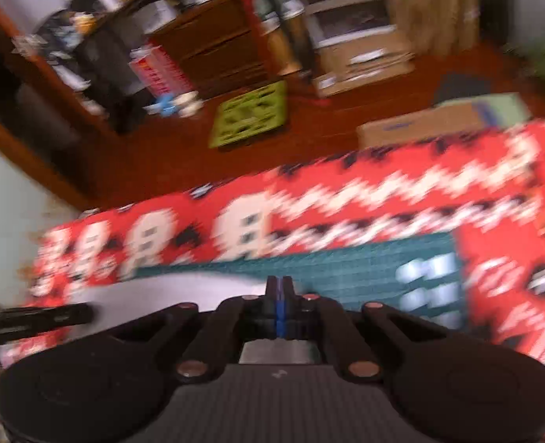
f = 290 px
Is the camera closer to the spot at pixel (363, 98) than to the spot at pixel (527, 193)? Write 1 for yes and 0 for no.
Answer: 0
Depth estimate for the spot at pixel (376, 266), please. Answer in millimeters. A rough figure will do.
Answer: 197 mm
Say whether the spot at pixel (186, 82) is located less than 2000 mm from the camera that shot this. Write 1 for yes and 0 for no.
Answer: 1
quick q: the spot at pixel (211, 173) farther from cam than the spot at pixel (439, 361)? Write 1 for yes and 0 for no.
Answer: 1
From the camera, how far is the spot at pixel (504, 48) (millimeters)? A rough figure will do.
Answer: 753 mm
